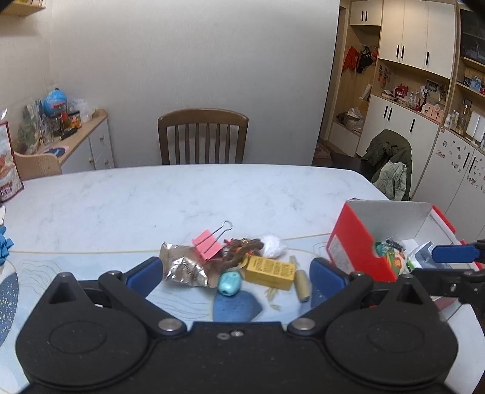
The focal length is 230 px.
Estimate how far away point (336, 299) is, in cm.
7.3
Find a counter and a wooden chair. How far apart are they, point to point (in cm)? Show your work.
Counter: at (151, 194), depth ≈ 48.6 cm
Wooden chair: at (202, 118), depth ≈ 104.0 cm
Difference across the image ≈ 40.8 cm
Depth difference = 104.0 - 48.6 = 55.4 cm
Total distance = sqrt(difference across the image^2 + depth difference^2) = sqrt(40.8^2 + 55.4^2) = 68.8 cm
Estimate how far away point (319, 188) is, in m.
0.571
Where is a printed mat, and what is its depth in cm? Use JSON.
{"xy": [233, 308], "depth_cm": 29.3}
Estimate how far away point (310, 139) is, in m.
1.380
